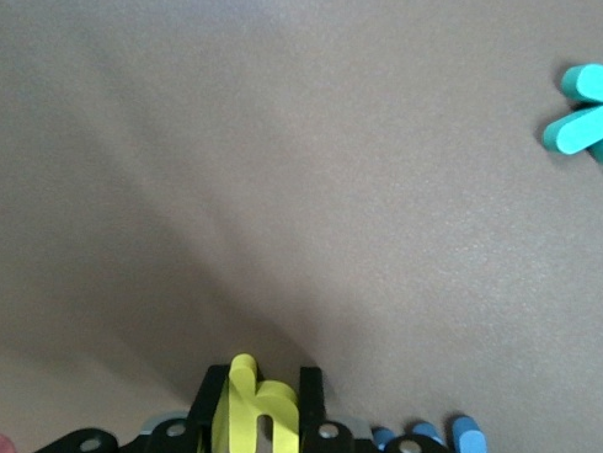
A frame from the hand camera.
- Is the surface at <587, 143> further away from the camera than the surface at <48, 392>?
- no
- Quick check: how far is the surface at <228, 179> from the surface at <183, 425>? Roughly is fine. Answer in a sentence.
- The surface at <183, 425> lies at a distance from the surface at <228, 179> of about 7 centimetres.
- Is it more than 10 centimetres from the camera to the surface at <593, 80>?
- yes
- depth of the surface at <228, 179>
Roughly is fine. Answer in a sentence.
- The camera sees the surface at <228, 179> at a depth of 14 centimetres.
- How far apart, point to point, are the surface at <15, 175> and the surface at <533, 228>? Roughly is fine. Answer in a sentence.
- From the surface at <15, 175> to the surface at <533, 228> it is 16 centimetres.
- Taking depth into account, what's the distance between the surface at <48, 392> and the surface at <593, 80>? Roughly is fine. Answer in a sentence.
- Between the surface at <48, 392> and the surface at <593, 80>, the distance is 19 centimetres.
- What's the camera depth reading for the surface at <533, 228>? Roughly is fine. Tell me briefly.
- The scene depth at the surface at <533, 228> is 15 centimetres.
